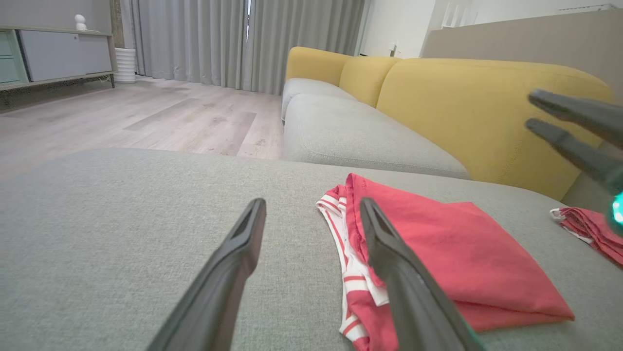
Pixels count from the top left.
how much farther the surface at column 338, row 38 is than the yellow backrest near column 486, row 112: 2.50 meters
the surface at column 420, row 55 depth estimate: 1.69 meters
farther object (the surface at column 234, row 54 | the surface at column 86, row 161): The surface at column 234, row 54
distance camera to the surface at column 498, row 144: 0.69 meters
